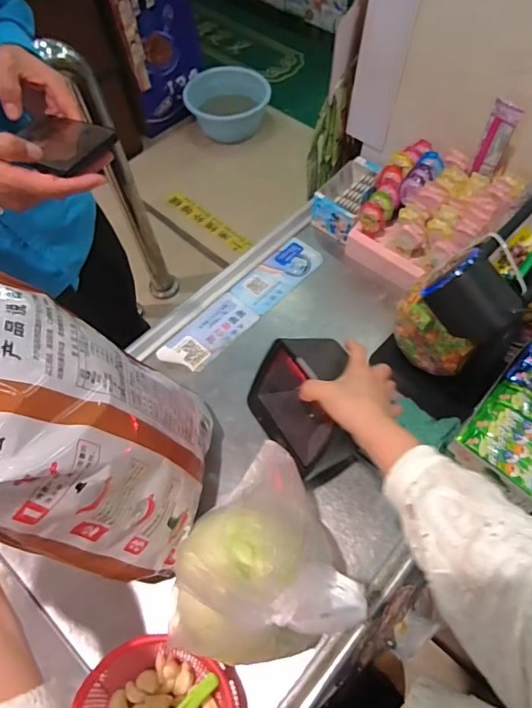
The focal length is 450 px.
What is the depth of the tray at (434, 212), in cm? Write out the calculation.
Edge pixels: (373, 273), (507, 175)
Real size ≈ 27.2 cm
Size in the image = √((507 - 373)² + (273 - 175)²) = 166 px
Depth = focal length · real size / size in the image = 450 · 27.2 / 166 = 73.7 cm
